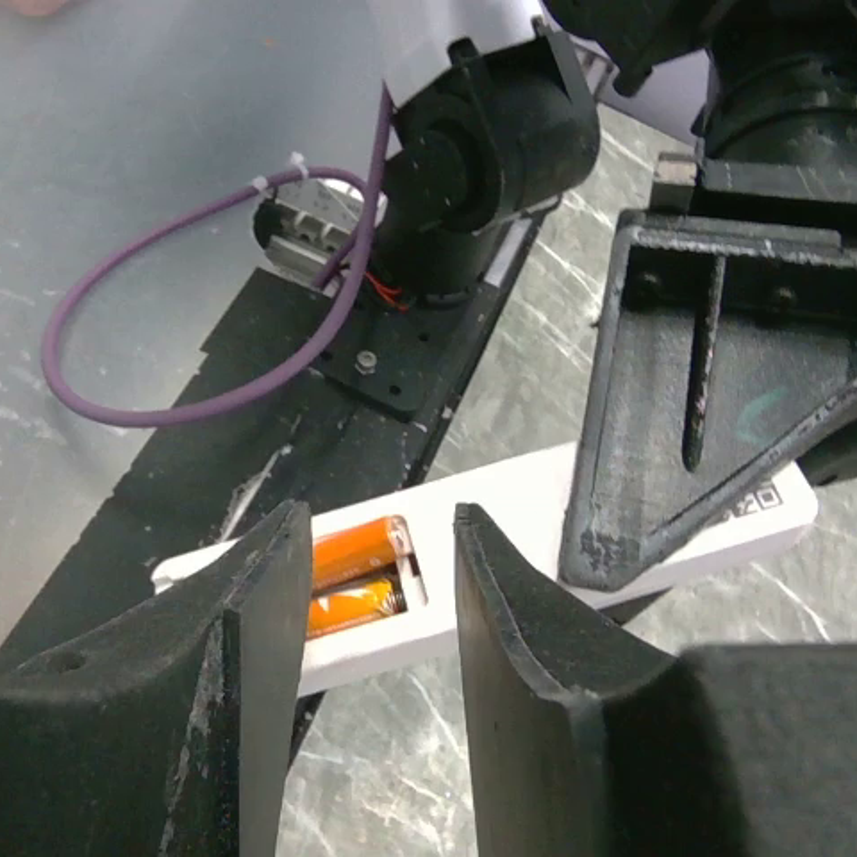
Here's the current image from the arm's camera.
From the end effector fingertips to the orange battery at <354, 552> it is 3 cm.
